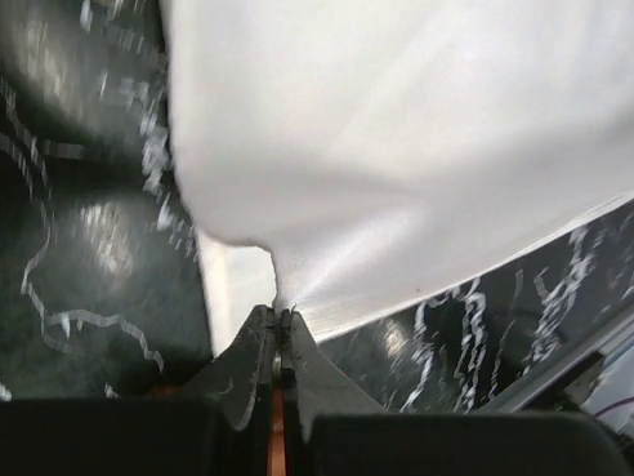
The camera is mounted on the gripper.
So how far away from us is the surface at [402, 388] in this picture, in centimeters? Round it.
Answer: Its depth is about 34cm.
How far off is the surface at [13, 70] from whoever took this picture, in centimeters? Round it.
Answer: The depth is 14cm.
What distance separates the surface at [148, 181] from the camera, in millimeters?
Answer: 174mm or so.
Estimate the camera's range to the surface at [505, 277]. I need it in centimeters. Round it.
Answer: Roughly 36cm from the viewpoint.
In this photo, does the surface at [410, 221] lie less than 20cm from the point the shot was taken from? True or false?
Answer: False
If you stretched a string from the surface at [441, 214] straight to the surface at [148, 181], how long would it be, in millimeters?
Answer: roughly 171mm
